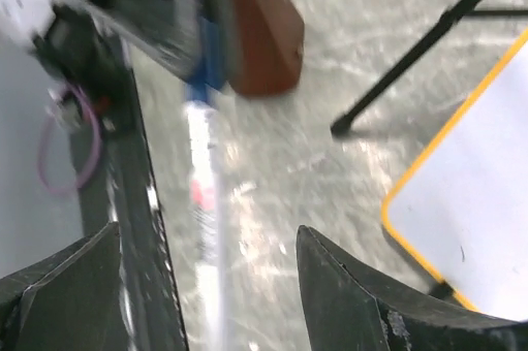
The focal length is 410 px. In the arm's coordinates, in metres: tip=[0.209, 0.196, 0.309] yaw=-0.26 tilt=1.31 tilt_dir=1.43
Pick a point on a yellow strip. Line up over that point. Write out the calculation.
Yellow strip: pixel (405, 245)
Where the gripper would land: (207, 236)
Gap right in the image ≈ 0.072 m
Gap up in the image ≈ 0.055 m (as if seen from straight overhead; perspective puts the point's pixel below the landing spot)
Image right, in the arm's axes = (cos(yaw), sin(yaw)) = (cos(-0.26), sin(-0.26)) = (0.966, -0.257)
Image up, in the arm's axes = (-sin(yaw), cos(yaw)) = (0.257, 0.966)
Move = gap right × image right + gap up × image up = 0.072 × (0.966, -0.257) + 0.055 × (0.257, 0.966) = (0.084, 0.035) m
Target = tip + move = (0.209, 0.196) + (0.084, 0.035) = (0.293, 0.231) m
Distance to move = √(0.084² + 0.035²) = 0.091 m
Already lined up (within 0.02 m)? 0.091 ≥ 0.02, so no
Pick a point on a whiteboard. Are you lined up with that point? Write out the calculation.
Whiteboard: pixel (465, 211)
Where the gripper would land: (207, 236)
Gap right in the image ≈ 0.121 m
Gap up in the image ≈ 0.071 m
Image right, in the arm's axes = (cos(yaw), sin(yaw)) = (cos(-0.26), sin(-0.26)) = (0.966, -0.257)
Image up, in the arm's axes = (-sin(yaw), cos(yaw)) = (0.257, 0.966)
Move = gap right × image right + gap up × image up = 0.121 × (0.966, -0.257) + 0.071 × (0.257, 0.966) = (0.135, 0.037) m
Target = tip + move = (0.209, 0.196) + (0.135, 0.037) = (0.344, 0.233) m
Distance to move = √(0.135² + 0.037²) = 0.140 m
Lined up (within 0.02 m)? 0.140 ≥ 0.02, so no
